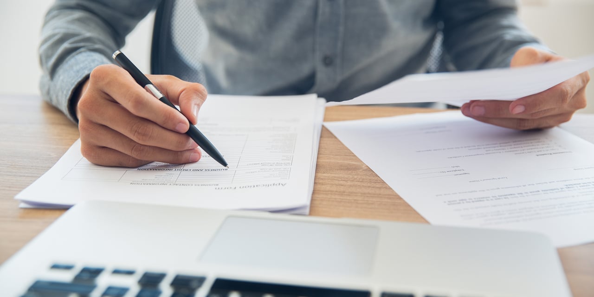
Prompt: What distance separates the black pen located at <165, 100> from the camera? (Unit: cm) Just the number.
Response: 46.2

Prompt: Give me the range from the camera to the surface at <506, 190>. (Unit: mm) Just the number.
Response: 422

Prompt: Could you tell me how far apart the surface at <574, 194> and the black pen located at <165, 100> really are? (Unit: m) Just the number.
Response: 0.300

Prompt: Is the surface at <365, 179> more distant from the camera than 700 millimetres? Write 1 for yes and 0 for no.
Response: 0

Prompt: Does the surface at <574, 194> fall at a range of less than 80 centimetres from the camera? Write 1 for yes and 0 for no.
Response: 1

